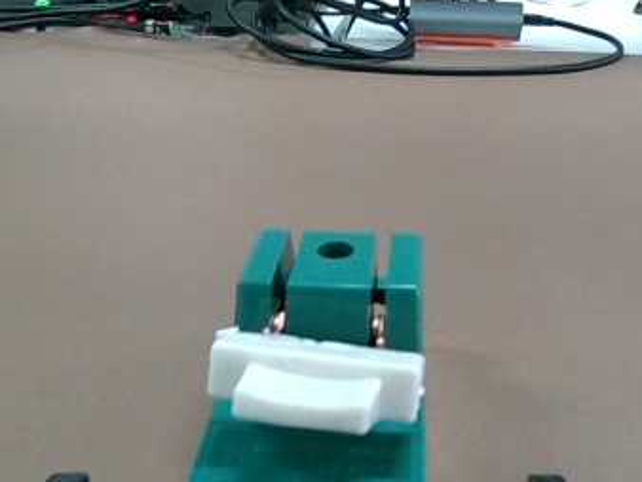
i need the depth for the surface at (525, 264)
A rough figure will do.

10 inches

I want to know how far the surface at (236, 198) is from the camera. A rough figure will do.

13 inches

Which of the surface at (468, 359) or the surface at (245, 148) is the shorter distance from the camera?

the surface at (468, 359)

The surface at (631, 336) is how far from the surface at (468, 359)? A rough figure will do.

2 inches

